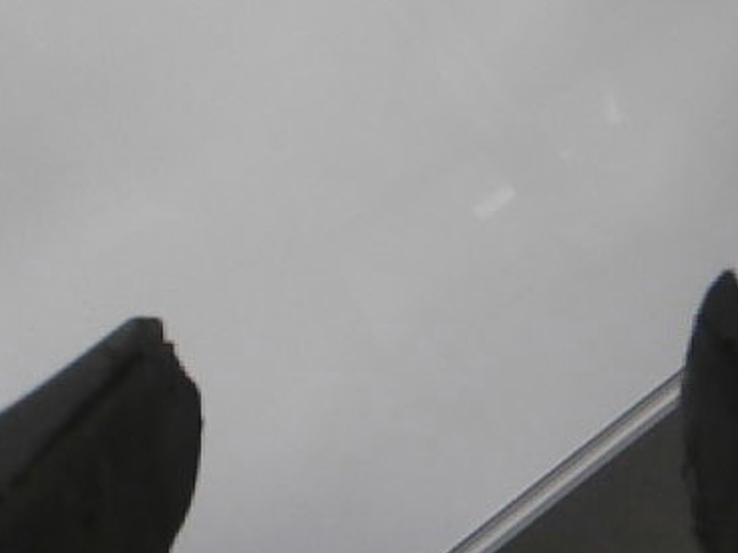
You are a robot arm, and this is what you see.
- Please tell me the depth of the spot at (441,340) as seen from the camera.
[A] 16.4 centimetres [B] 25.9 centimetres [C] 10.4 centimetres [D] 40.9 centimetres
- D
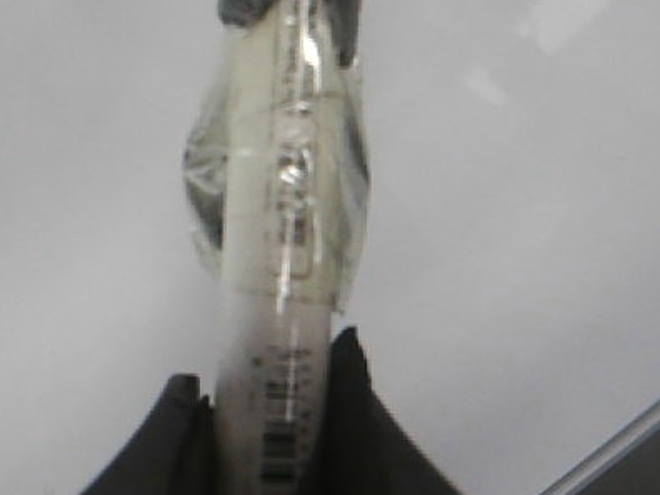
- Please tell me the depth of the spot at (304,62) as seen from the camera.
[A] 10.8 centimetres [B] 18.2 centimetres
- A
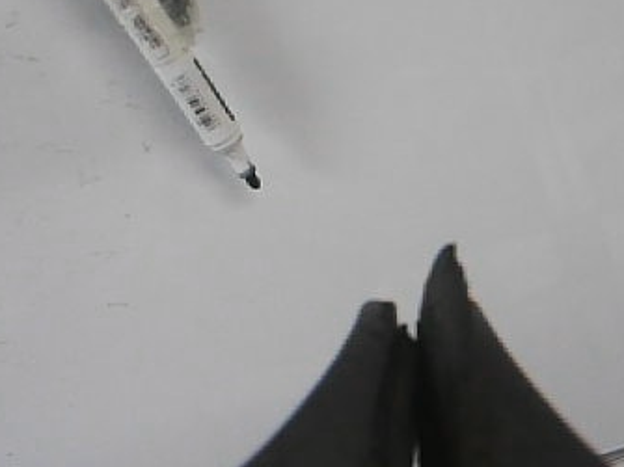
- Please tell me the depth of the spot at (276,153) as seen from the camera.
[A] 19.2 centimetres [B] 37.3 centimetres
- B
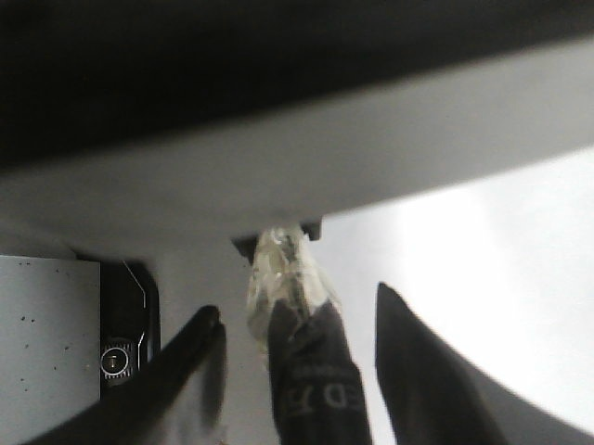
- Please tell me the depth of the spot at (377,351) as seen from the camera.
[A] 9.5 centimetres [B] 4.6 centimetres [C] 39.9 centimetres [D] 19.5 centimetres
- A
